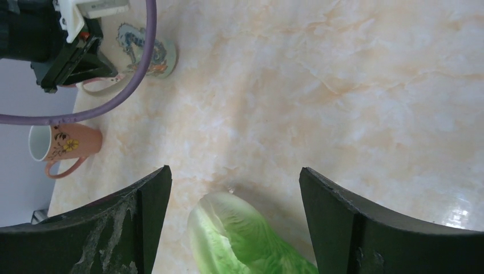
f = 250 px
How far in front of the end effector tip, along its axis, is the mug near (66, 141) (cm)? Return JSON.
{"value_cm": 20.4}
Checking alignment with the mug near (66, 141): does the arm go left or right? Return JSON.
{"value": "left"}
